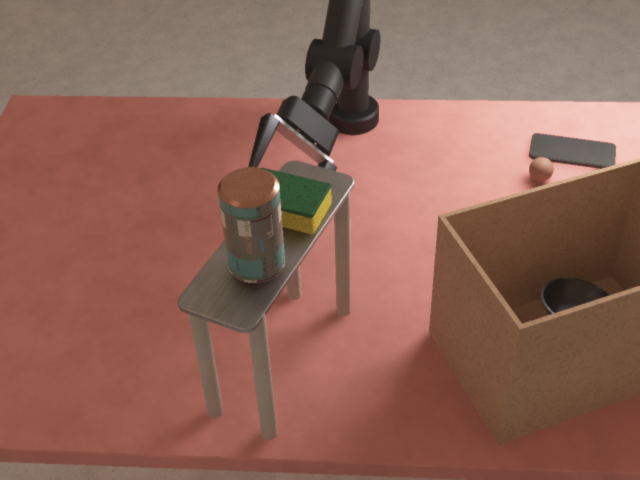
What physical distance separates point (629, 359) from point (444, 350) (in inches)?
9.50

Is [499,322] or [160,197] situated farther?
[160,197]

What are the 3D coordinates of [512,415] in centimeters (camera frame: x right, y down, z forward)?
(23.3, 21.2, 110.7)

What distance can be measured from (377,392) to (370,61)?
586 millimetres

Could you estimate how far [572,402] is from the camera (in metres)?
1.140

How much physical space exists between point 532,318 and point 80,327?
641mm

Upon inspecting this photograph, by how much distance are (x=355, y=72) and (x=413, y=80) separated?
5.529 ft

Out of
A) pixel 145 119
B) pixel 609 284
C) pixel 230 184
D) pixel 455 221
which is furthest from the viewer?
pixel 145 119

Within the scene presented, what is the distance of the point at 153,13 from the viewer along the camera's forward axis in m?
3.462

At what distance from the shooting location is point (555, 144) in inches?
61.58

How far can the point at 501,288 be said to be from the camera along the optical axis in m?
1.264

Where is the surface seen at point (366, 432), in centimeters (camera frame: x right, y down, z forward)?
(5.9, 24.5, 116.2)

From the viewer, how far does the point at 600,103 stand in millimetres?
1660

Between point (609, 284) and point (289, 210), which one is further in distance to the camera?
point (609, 284)

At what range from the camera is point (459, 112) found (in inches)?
65.08

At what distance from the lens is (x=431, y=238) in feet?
4.648

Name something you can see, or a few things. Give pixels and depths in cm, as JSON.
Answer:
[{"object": "ball", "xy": [541, 169], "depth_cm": 147.9}]

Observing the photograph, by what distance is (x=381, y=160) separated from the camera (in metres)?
1.559
